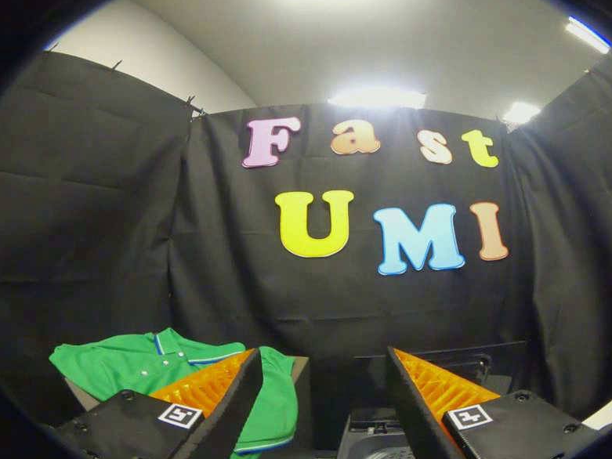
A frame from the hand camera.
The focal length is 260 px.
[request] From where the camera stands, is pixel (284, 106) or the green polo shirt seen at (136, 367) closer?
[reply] green polo shirt seen at (136, 367)
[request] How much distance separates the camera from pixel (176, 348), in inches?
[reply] 14.8
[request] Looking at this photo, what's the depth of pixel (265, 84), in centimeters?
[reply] 242.6
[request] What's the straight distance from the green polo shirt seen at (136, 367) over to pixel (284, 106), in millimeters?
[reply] 1431
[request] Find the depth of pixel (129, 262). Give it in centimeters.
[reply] 78.1
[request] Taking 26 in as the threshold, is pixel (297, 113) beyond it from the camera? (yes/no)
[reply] Yes
